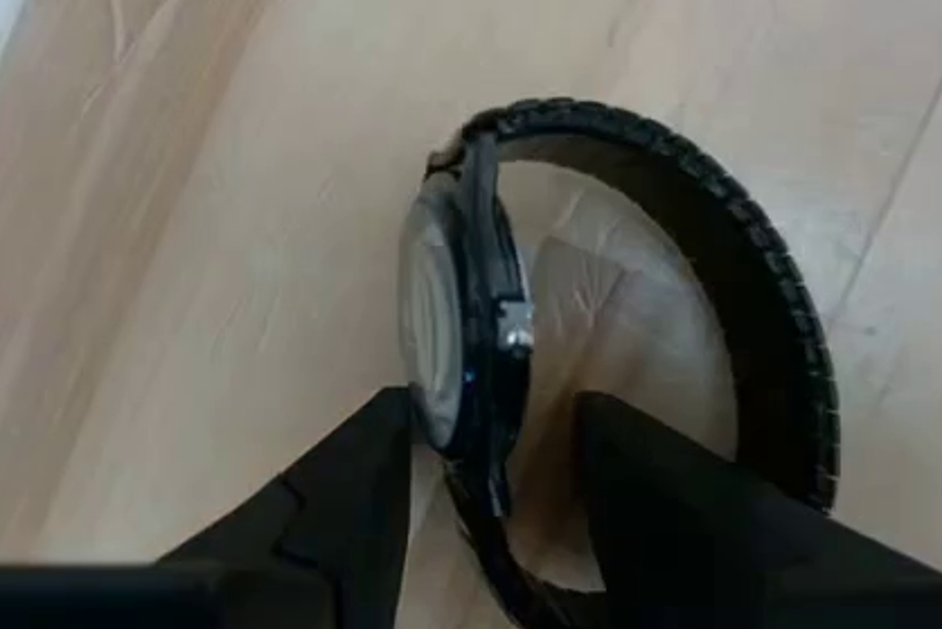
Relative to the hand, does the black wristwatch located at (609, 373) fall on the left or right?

Right.

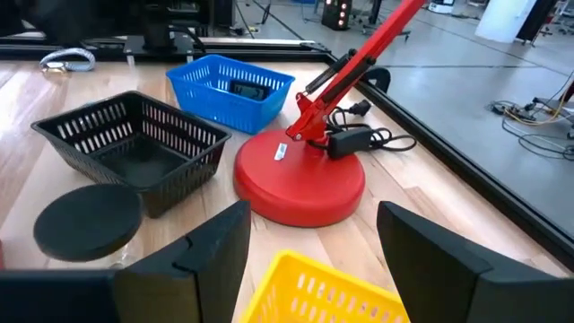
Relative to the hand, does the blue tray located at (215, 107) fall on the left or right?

Left.

